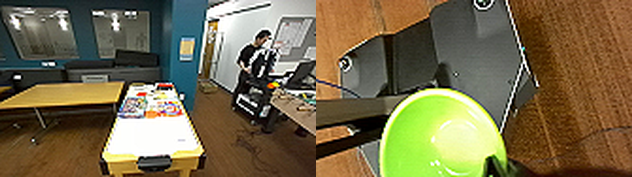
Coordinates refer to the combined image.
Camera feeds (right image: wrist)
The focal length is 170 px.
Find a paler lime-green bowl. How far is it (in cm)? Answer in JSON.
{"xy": [440, 136], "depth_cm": 16.4}
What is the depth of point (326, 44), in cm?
106.1
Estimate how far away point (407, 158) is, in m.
0.148
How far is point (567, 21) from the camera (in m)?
0.635
